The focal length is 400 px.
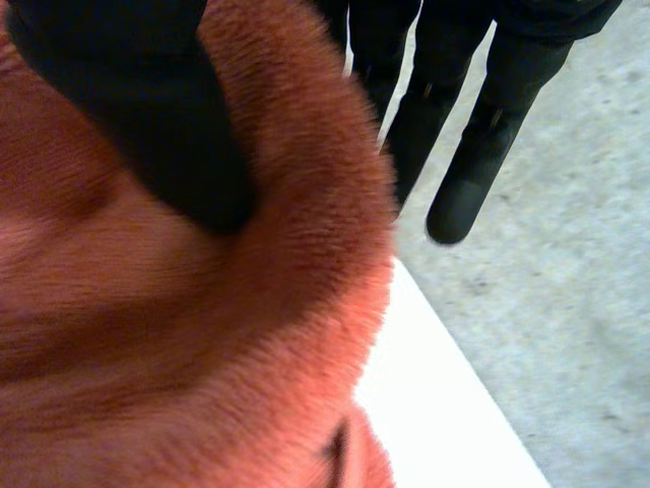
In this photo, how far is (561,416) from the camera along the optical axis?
19.01 inches

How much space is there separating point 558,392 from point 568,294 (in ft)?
0.400

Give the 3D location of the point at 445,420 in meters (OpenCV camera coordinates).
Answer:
(0.122, 0.177, 0.392)

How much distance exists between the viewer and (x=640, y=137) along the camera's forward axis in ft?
1.461

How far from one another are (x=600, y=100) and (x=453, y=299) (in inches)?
11.79

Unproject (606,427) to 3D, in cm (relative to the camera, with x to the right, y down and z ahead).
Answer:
(33.0, 21.6, 45.8)

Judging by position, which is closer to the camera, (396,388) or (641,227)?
(396,388)

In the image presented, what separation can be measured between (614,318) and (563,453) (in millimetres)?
177

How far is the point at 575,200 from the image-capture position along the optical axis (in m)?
0.478

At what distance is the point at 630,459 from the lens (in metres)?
0.447

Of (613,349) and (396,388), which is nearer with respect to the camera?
(396,388)

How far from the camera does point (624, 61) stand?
0.454 metres

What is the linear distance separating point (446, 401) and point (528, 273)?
7.93 inches

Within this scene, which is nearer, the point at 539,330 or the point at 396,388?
the point at 396,388

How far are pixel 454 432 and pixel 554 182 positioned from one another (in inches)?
12.59

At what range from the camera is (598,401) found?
463 mm

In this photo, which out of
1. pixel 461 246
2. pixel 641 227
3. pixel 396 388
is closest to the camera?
pixel 396 388

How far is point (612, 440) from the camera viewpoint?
45.5 cm

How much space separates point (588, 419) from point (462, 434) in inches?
7.32

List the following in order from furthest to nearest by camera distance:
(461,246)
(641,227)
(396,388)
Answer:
(461,246), (641,227), (396,388)

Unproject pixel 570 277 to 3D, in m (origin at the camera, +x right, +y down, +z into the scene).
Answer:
(0.301, 0.044, 0.480)

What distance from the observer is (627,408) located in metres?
0.449

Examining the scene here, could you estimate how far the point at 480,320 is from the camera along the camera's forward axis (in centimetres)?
53.4
